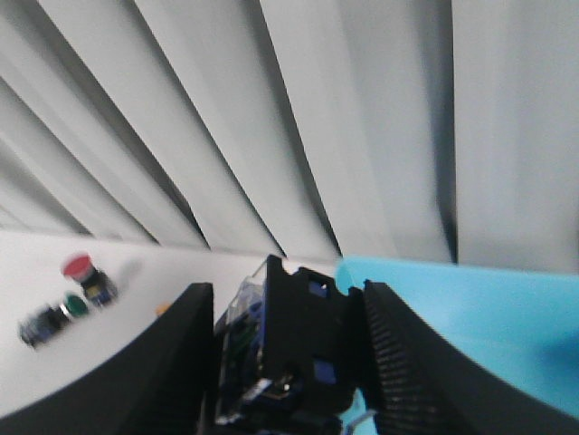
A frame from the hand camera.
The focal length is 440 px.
the point at (185, 219) depth (from camera):
60.5 centimeters
the point at (497, 69) depth (from camera):
26.8 centimeters
the point at (243, 114) depth (from camera):
38.4 centimeters
